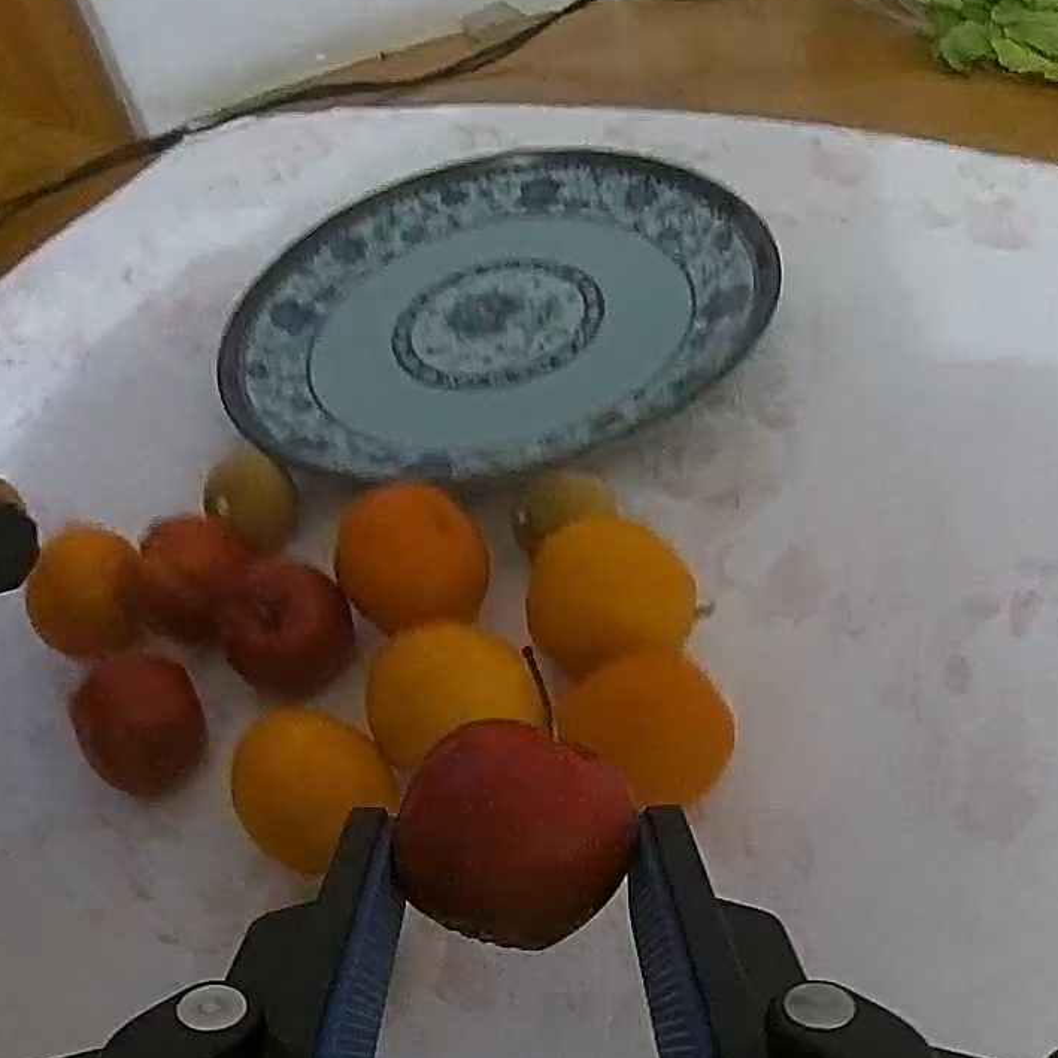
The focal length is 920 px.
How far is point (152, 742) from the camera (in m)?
0.191
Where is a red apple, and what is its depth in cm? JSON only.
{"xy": [515, 831], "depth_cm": 10.6}
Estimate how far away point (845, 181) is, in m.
0.310
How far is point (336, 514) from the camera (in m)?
0.248
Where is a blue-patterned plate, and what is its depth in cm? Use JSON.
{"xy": [506, 312], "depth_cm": 28.4}
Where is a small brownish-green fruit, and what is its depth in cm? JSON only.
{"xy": [249, 494], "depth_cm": 23.1}
